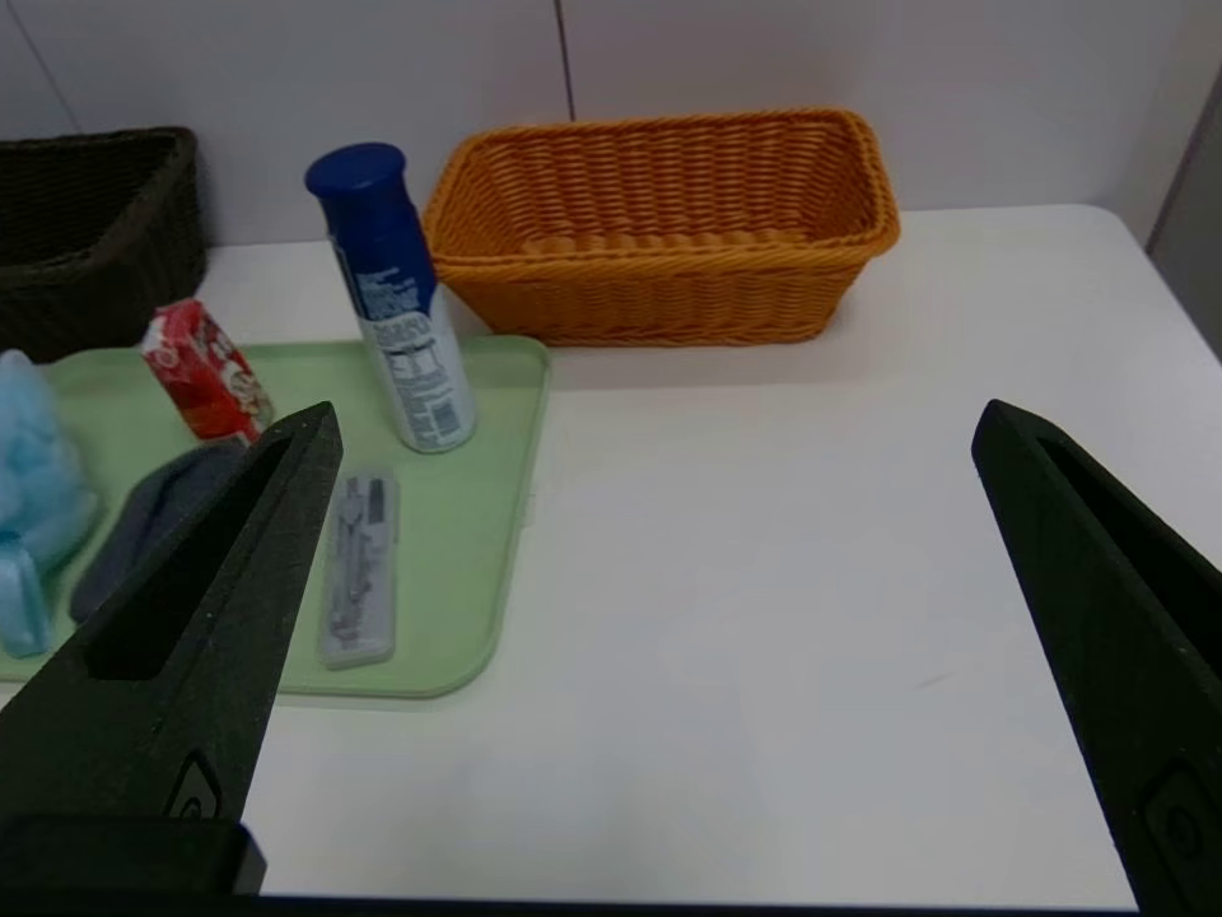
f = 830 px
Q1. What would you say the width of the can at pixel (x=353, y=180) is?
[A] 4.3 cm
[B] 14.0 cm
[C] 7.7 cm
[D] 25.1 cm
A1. A

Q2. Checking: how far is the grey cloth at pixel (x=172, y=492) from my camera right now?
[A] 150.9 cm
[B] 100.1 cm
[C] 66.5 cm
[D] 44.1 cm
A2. D

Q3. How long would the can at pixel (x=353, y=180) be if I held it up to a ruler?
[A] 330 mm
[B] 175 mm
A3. B

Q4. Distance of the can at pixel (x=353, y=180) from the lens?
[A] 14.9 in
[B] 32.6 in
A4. A

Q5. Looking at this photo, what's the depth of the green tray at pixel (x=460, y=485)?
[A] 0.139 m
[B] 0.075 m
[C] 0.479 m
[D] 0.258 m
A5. C

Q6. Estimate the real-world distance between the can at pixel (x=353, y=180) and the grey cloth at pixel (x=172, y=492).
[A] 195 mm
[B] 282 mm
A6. A

